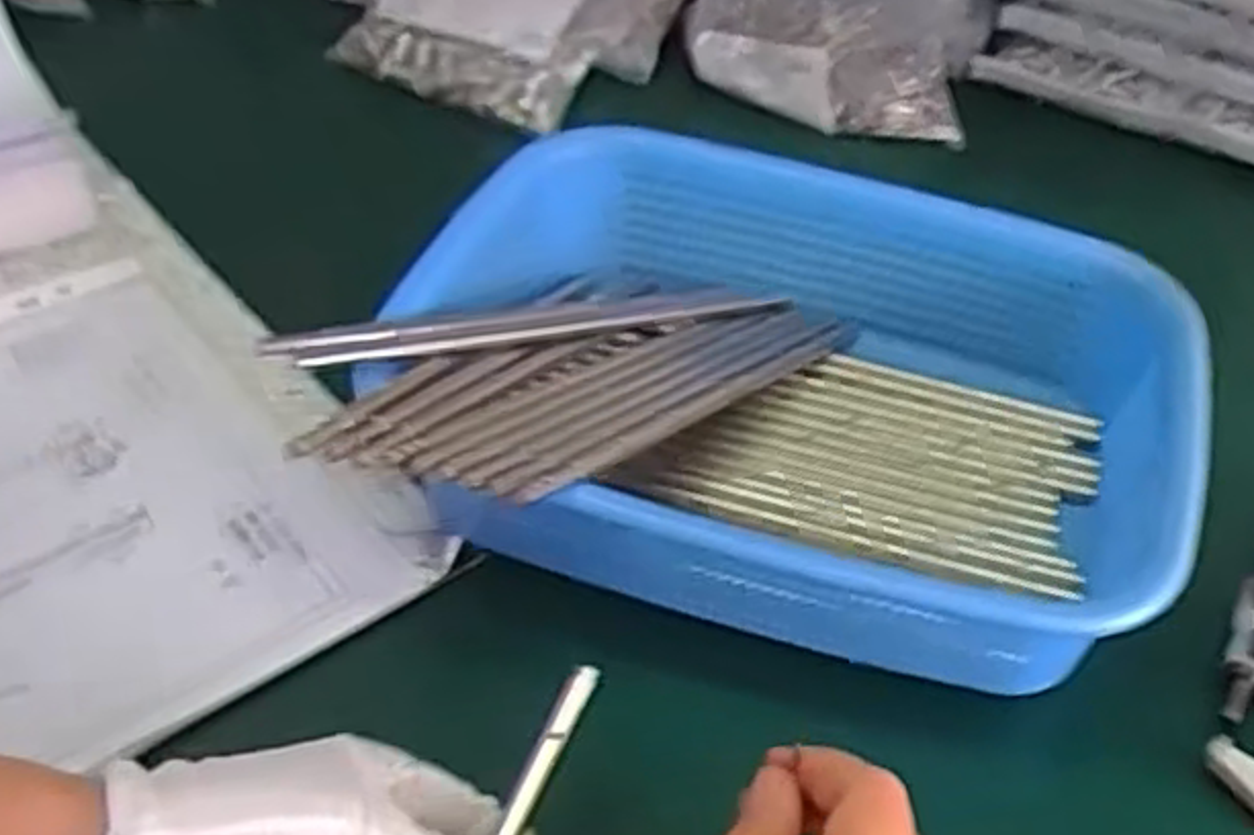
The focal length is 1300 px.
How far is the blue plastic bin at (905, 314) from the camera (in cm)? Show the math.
Opposite edges: (381, 303), (1203, 503)
Physical size ≈ 32.5 cm
Size in the image = √((1203 - 381)² + (503 - 303)²) = 846 px
Distance = focal length · physical size / size in the image = 1300 · 32.5 / 846 = 49.9 cm
